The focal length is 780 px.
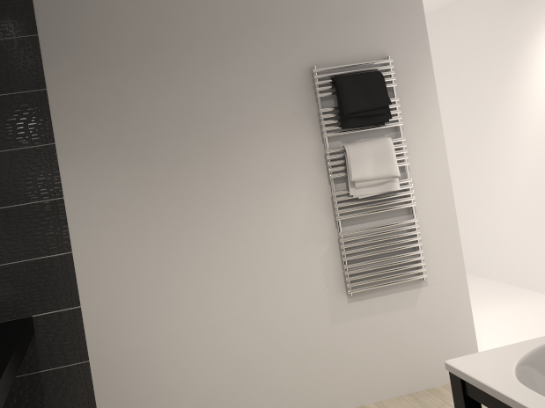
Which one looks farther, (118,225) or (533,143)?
(533,143)

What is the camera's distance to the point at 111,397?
412cm

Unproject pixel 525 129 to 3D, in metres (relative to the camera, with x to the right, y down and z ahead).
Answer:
(1.98, -0.58, 6.02)

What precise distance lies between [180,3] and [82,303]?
1.64 meters

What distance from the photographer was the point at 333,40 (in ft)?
14.1

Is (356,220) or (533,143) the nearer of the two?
(356,220)

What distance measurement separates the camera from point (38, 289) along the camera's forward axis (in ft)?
13.2

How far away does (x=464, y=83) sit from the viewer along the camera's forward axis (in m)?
6.86

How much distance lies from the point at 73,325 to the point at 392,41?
7.56ft

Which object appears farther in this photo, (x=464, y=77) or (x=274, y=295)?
(x=464, y=77)

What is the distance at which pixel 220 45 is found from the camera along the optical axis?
4.17 meters

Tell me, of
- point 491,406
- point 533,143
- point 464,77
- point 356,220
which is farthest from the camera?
point 464,77

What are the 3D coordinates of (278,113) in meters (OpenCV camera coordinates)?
(0.03, -0.49, 4.25)

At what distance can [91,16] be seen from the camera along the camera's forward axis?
402 cm

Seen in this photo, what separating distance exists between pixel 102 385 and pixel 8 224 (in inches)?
37.3

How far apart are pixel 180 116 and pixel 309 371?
1.55m

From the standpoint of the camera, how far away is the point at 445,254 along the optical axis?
449 centimetres

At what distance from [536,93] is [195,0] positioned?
292cm

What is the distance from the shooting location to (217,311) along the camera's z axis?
13.9 feet

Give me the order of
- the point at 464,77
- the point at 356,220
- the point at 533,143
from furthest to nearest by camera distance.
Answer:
the point at 464,77
the point at 533,143
the point at 356,220

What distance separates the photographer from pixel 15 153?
397cm

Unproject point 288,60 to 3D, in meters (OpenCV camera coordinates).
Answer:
(0.09, -0.79, 4.25)

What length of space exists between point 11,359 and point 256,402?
5.09ft
